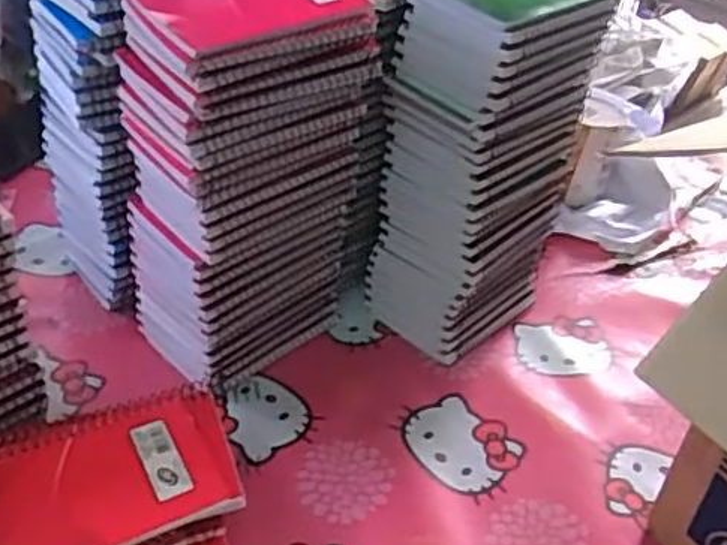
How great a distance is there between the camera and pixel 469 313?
26.20 inches

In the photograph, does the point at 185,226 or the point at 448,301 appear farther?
the point at 448,301

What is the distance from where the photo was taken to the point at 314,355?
2.236 feet

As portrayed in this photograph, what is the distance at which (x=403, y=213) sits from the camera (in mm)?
654

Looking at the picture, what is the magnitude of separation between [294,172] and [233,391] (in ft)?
0.573

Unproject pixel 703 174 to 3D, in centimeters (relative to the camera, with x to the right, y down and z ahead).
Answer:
(39.6, -11.4, 98.8)

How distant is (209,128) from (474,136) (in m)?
0.180

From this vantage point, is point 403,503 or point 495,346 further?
point 495,346

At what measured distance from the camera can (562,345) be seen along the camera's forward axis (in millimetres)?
717

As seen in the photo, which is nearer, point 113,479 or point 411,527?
point 113,479

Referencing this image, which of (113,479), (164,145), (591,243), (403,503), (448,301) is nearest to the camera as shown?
(113,479)

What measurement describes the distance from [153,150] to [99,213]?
4.91 inches

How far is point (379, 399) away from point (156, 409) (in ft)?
0.645

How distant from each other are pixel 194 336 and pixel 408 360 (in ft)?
0.573

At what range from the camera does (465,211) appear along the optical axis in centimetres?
61.5

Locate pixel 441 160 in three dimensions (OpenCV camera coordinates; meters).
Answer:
(0.055, -0.079, 0.602)

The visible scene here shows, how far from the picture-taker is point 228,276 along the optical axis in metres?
0.580

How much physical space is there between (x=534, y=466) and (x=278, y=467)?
0.179 metres

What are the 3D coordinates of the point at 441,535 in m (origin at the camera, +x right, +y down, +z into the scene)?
(0.050, 0.168, 0.564)

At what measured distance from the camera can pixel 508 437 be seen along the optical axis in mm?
632

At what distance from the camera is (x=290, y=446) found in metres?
0.607

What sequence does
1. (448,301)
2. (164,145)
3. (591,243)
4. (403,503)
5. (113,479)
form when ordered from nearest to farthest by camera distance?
(113,479) → (164,145) → (403,503) → (448,301) → (591,243)

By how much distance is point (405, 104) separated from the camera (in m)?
0.605
